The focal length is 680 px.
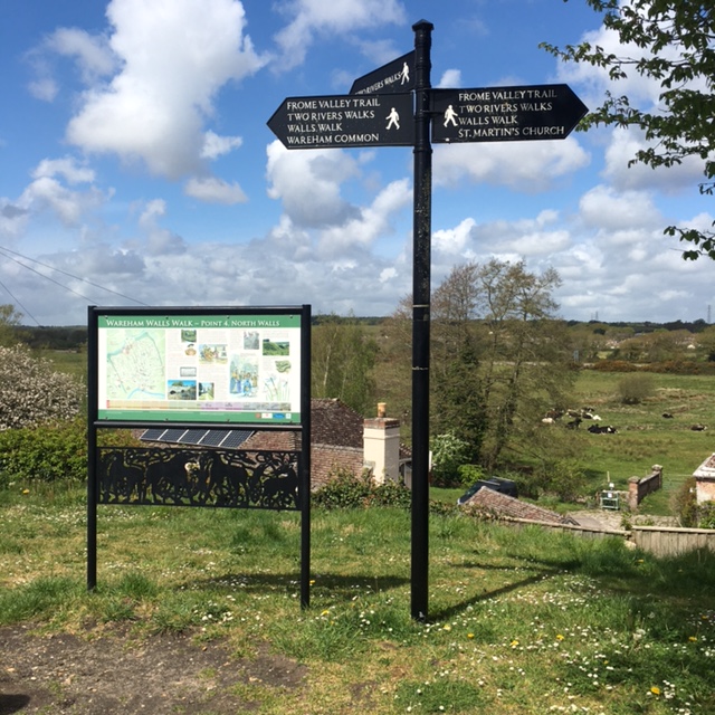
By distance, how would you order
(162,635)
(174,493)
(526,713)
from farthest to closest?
(174,493), (162,635), (526,713)

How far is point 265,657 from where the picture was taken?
4492 millimetres

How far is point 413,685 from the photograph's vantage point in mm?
4016

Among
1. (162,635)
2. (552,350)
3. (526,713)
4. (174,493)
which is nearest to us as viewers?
(526,713)

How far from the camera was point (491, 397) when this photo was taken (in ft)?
137

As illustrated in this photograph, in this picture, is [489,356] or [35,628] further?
[489,356]

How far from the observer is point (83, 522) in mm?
9352

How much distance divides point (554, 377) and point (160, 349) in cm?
3731

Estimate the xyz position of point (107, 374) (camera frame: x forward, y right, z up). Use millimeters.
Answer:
(5758, -2112, -146)

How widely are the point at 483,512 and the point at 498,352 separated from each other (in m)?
31.6

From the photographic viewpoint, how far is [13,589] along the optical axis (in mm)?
5898

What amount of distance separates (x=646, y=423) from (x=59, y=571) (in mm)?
76461

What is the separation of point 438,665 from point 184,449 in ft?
9.02

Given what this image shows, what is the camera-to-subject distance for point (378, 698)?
12.9ft

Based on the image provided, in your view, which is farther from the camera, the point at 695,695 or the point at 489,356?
the point at 489,356

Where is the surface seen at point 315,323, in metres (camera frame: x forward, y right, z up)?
(64.62, -3.98, 3.24)

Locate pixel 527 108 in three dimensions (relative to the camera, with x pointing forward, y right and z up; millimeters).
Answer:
(4906, 1228, 1792)

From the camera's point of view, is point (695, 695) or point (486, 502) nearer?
point (695, 695)

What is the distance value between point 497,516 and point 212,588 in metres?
6.11

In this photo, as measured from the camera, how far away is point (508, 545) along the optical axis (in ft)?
27.5

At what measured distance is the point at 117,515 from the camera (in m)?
10.0

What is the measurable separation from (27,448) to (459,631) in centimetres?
1108

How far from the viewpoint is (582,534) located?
34.4 feet
